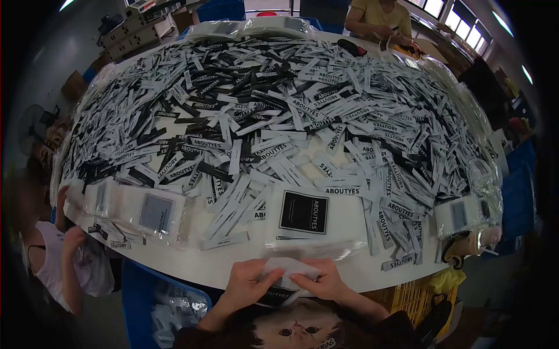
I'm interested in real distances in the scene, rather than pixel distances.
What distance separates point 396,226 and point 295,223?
0.913ft

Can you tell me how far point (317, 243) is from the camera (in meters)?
0.362

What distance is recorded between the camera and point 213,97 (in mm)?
546

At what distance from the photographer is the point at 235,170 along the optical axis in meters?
0.404

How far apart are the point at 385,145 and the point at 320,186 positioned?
0.792 ft

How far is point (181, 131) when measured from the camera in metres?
0.496

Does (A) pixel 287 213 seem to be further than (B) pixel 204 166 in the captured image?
No

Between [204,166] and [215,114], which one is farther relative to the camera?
[215,114]

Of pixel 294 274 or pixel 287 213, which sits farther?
pixel 287 213

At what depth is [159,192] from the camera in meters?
0.394

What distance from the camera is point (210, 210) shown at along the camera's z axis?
16.13 inches

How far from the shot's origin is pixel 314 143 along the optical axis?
48.2 centimetres

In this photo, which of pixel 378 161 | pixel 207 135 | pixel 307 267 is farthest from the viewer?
pixel 207 135

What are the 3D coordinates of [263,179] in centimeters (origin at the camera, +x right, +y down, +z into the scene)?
(-3.1, 1.3, 41.6)

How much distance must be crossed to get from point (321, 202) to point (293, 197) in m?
0.066

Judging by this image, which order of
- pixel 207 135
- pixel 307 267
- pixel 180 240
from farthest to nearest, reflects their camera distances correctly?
pixel 207 135, pixel 180 240, pixel 307 267

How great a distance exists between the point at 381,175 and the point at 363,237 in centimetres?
18.1

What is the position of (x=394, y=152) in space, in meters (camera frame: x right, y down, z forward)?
(0.354, -0.064, 0.448)

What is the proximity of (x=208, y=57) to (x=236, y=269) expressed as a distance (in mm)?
804

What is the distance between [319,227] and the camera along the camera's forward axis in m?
0.373

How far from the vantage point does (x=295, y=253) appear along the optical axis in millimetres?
357

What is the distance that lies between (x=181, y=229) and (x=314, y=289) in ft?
1.044

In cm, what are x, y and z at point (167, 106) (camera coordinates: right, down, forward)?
(-41.1, -25.5, 54.8)
